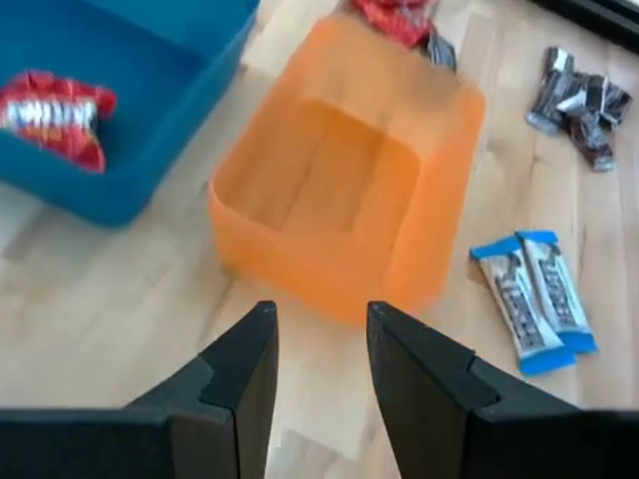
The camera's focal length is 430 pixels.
Q: If a printed copy of the photo were rotated by 180 degrees twice, where would the red candy pack @ x=45, y=107 be, left or right?
(A) left (B) right
A: (A) left
Q: To slip past the red candy pack @ x=45, y=107 without contact, should the gripper travel along the left or right part of the frame?
(A) right (B) left
A: (A) right
